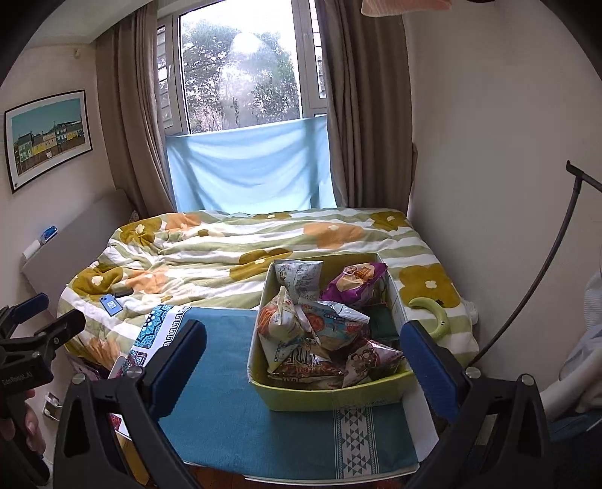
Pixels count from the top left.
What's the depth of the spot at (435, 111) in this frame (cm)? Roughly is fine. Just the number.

85

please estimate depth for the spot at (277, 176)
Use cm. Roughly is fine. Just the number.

153

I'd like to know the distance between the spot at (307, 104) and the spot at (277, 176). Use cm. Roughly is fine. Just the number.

55

